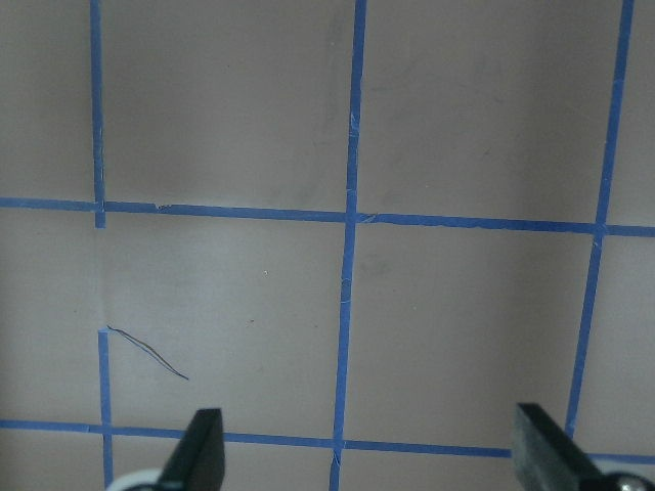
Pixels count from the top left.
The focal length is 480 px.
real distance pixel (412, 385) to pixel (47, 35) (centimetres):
49
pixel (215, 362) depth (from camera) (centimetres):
49
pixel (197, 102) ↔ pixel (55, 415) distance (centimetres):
36
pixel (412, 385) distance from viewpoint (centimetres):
49
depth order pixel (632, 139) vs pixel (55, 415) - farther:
pixel (55, 415)
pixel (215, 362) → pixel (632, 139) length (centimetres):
46
